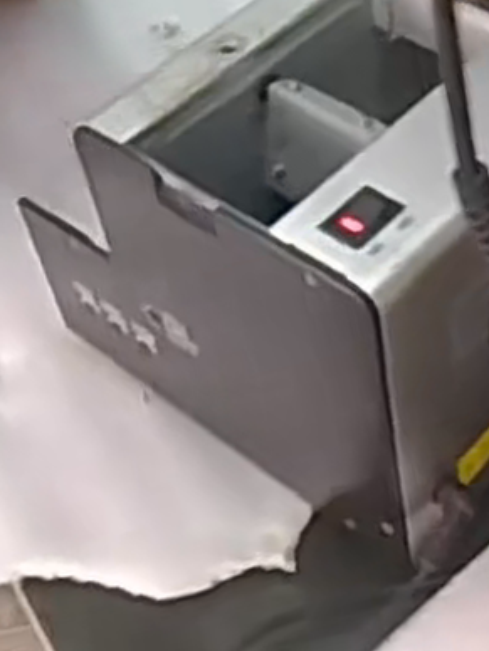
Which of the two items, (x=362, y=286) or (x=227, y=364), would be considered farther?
(x=227, y=364)

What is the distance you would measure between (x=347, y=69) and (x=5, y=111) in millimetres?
236

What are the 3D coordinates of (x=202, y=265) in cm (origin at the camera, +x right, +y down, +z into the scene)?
(-1.5, -2.2, 47.0)

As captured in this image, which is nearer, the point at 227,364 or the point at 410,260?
the point at 410,260

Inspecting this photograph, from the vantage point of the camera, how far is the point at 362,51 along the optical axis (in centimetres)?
45.3

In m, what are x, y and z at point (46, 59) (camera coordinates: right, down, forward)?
(-0.100, -0.136, 0.651)

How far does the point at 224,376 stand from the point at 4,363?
0.10 meters

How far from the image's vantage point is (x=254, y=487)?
470 millimetres

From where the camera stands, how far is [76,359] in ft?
1.70

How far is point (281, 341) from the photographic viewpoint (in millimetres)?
463

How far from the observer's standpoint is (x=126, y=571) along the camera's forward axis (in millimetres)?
454

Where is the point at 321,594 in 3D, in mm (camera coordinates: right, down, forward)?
(27, 93, 451)

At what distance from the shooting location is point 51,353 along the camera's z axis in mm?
525

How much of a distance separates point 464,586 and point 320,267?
0.14 metres

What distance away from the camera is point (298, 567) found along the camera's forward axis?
0.45m

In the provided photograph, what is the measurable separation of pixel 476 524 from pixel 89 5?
1.213ft

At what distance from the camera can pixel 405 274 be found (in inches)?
13.47

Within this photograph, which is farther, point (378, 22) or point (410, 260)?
point (378, 22)

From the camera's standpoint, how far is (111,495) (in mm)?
477

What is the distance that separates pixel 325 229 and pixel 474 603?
0.15 metres
